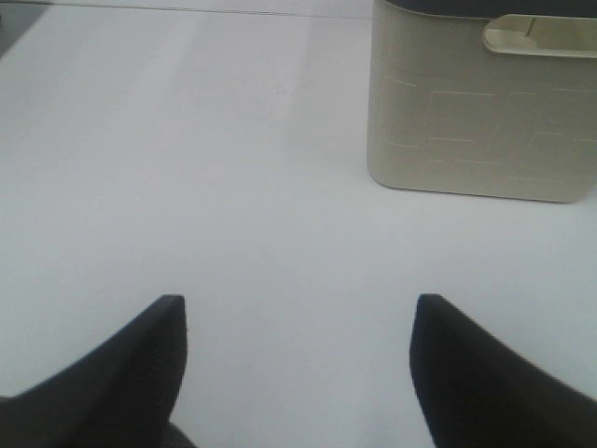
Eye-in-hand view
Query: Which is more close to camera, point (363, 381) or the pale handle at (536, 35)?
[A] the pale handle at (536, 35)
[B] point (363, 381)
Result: [B] point (363, 381)
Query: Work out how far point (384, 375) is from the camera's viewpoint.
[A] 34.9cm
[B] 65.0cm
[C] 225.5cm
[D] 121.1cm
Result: [A] 34.9cm
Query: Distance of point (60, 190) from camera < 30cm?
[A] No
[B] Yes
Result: [A] No
